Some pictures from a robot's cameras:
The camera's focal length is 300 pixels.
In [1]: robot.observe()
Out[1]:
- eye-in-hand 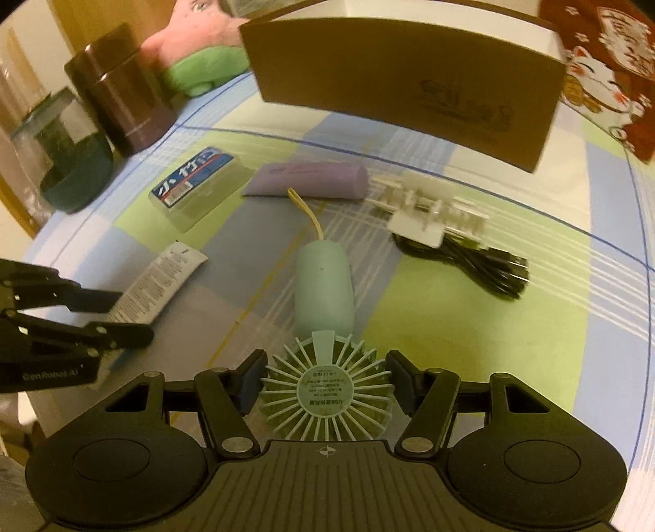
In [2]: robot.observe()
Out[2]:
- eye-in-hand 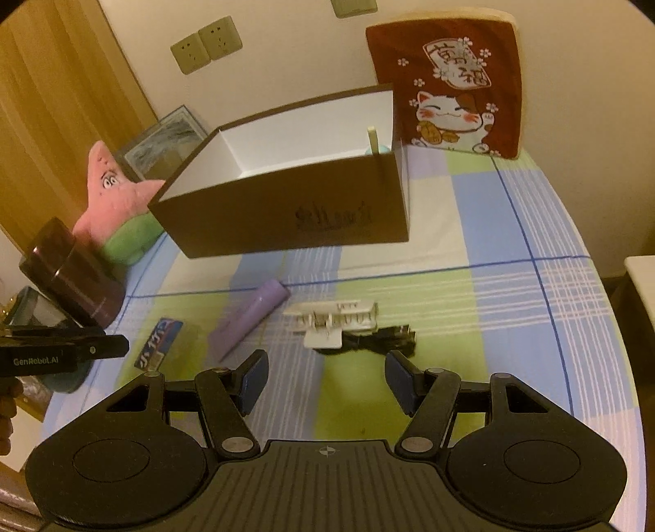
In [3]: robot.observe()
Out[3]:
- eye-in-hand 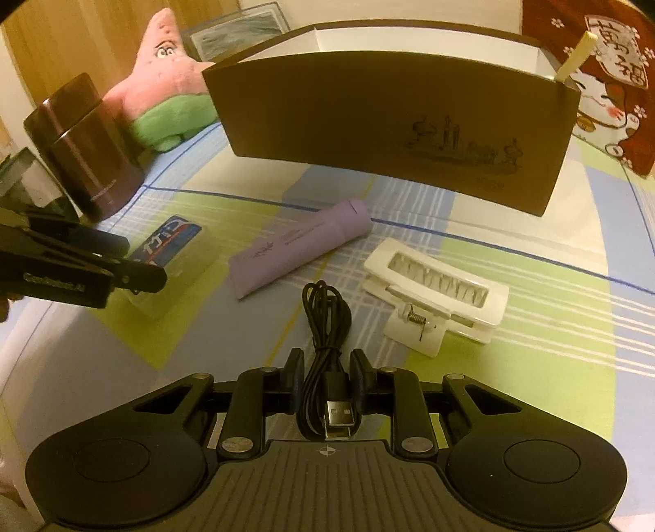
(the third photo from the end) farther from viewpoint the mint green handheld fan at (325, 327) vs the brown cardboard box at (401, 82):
The brown cardboard box.
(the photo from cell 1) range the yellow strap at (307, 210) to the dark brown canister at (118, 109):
32.6 cm.
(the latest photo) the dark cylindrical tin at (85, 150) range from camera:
26.0 cm.
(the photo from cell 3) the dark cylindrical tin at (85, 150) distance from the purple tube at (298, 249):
31.0 cm.
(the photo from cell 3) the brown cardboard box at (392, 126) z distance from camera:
21.9 cm.
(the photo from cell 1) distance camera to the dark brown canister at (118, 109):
29.4 cm.
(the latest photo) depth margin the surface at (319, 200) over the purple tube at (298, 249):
5.4 cm.
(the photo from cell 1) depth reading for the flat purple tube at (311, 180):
23.9 cm.
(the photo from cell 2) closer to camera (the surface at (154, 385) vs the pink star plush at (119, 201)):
The surface at (154, 385).
